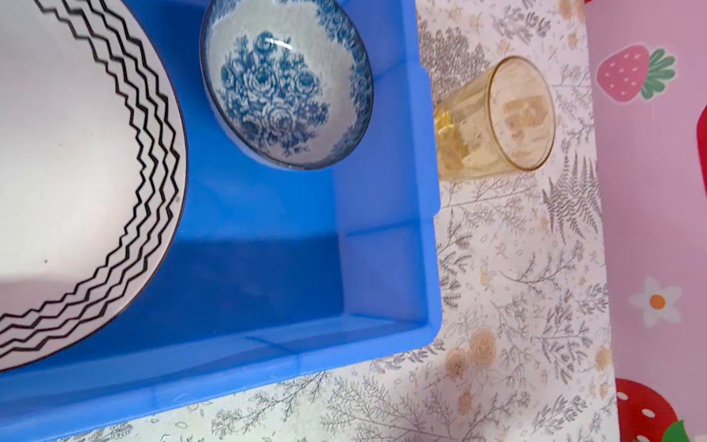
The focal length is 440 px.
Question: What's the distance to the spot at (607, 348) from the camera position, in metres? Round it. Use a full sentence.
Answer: From the lens, the spot at (607, 348) is about 0.58 m away.

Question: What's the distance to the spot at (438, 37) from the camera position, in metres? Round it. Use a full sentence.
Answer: From the lens, the spot at (438, 37) is about 0.46 m away.

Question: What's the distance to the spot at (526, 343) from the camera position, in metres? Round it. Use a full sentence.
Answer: From the lens, the spot at (526, 343) is about 0.49 m away.

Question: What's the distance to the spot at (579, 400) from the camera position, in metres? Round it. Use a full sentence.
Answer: From the lens, the spot at (579, 400) is about 0.53 m away.

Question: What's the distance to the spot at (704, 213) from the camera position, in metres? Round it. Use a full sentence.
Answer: From the lens, the spot at (704, 213) is about 0.57 m away.

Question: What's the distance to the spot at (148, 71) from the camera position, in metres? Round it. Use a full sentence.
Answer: From the lens, the spot at (148, 71) is about 0.25 m away.

